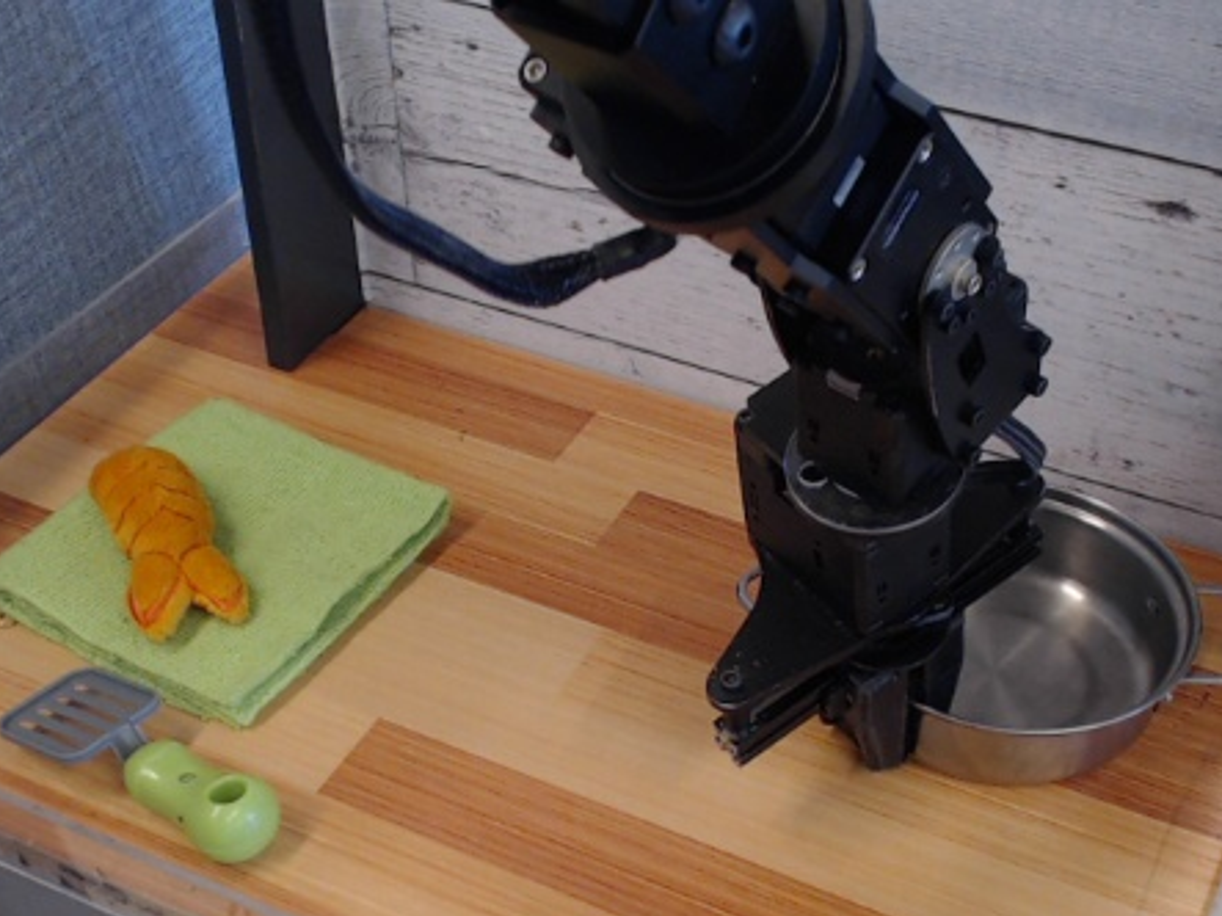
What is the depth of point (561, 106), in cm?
27.0
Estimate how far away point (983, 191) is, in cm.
30.8
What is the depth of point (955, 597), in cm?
42.2
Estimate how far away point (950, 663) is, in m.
0.431
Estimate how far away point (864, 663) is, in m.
0.414
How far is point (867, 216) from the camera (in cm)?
28.6
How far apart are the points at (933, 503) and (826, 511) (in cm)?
2.3
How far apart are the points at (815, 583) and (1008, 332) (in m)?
0.088
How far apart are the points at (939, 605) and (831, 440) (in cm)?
7.7
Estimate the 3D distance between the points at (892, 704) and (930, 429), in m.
0.094
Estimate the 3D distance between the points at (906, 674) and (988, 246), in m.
0.155
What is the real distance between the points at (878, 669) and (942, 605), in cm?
2.5
